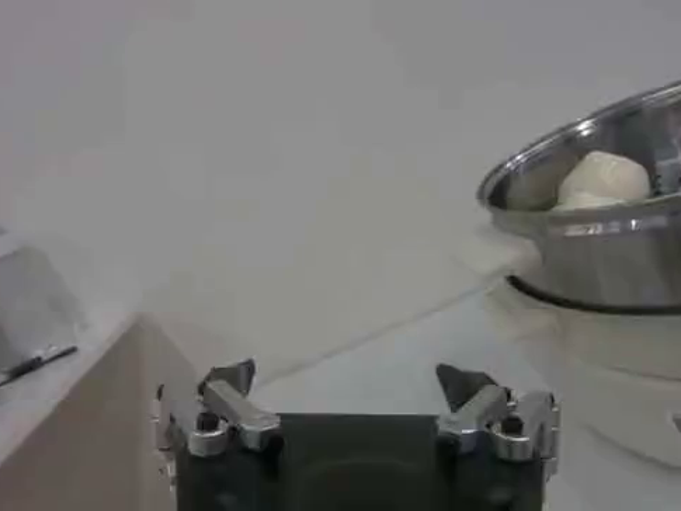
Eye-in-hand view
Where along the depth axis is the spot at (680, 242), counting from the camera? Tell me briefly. Its depth is about 0.258 m.
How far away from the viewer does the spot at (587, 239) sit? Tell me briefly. Around 0.287 m.
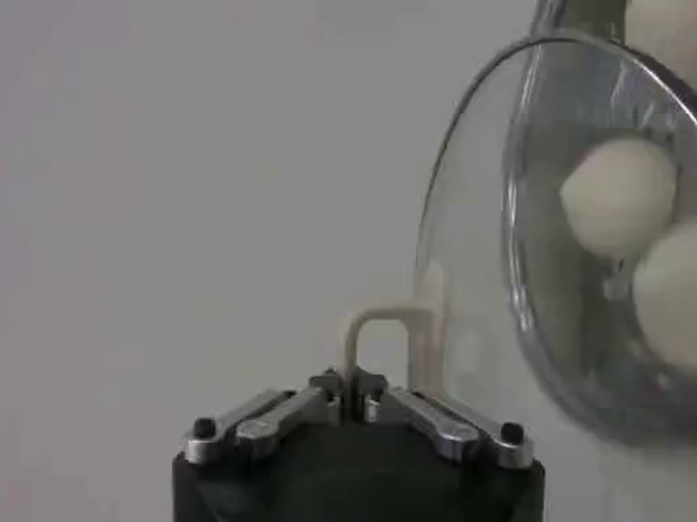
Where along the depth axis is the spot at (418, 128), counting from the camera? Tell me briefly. Its depth is about 0.524 m.
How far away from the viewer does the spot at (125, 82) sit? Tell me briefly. Around 0.495 m.
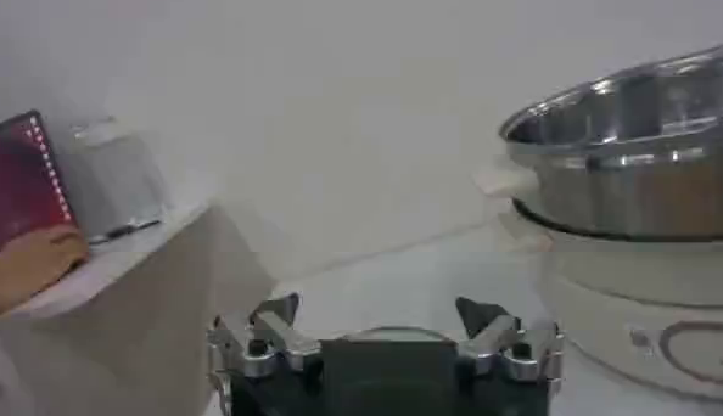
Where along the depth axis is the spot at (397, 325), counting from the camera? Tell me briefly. Its depth is about 0.556 m.
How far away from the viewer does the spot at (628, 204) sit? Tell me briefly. Around 0.277 m.
